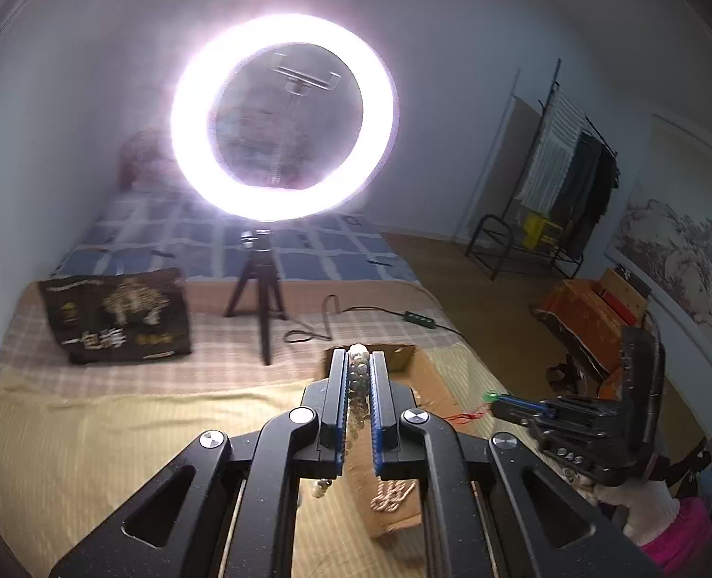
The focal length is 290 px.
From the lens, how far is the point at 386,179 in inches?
70.35

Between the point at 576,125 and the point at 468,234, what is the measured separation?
4.437 feet

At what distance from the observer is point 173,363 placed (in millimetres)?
362

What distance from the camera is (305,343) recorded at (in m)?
0.486

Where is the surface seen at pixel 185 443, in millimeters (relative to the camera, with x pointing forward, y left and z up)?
(273, 209, -191)

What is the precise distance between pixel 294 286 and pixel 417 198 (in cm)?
158.5

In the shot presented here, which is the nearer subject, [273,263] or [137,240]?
[273,263]

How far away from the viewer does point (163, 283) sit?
0.317m

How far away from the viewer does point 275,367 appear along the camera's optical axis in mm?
427

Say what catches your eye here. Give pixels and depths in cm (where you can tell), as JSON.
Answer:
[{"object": "box", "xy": [431, 379], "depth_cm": 42.1}, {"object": "twisted pearl necklace", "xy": [356, 403]}]

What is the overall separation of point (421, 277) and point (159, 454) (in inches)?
59.30

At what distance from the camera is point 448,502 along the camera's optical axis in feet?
0.151

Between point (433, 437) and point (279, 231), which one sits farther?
point (279, 231)

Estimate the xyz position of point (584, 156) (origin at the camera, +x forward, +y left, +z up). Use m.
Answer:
(1.534, -1.758, 1.016)

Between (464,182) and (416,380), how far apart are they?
6.350ft

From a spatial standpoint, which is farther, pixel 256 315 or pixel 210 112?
pixel 256 315

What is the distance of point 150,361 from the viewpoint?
348mm

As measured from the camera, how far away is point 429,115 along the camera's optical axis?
1577mm
